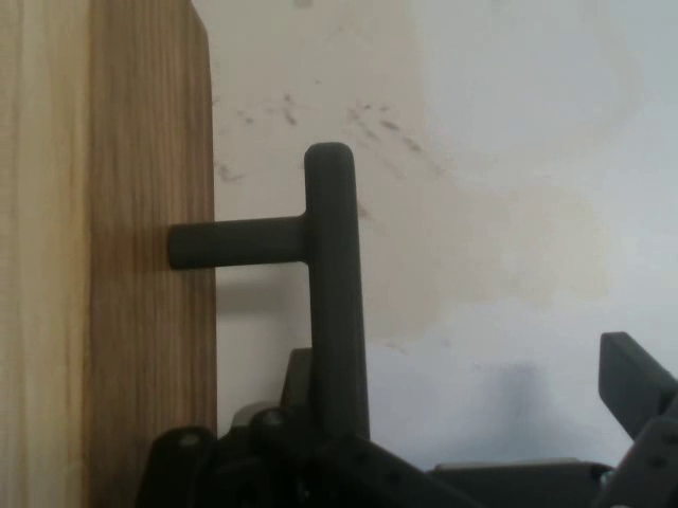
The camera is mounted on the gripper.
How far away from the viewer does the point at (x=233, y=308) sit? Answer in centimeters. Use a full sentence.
The point at (x=233, y=308) is at a depth of 25.2 cm.

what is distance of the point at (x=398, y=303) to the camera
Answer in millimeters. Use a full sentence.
The point at (x=398, y=303) has a depth from the camera of 248 mm.

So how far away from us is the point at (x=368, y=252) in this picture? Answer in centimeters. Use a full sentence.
The depth of the point at (x=368, y=252) is 25.2 cm.

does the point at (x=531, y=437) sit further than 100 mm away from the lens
Yes.

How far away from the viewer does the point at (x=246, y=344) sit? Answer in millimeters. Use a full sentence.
In camera coordinates, the point at (x=246, y=344) has a depth of 249 mm.

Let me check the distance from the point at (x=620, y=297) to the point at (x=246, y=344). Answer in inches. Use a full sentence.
As the crow flies, the point at (x=620, y=297) to the point at (x=246, y=344) is 5.6 in.

